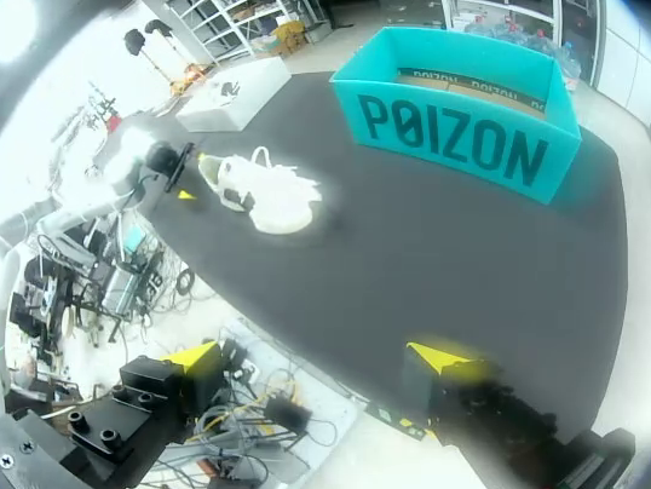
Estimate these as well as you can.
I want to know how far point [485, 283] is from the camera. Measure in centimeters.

The camera is 31.0 cm from point [485, 283].

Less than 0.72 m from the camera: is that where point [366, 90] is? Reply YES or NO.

YES.

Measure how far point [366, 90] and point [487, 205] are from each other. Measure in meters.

Approximately 0.267 m.

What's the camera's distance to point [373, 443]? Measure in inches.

Maybe 32.8 in.

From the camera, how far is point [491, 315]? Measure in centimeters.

Close to 28.9 cm.

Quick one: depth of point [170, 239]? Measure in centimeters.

Estimated at 61.0 cm.

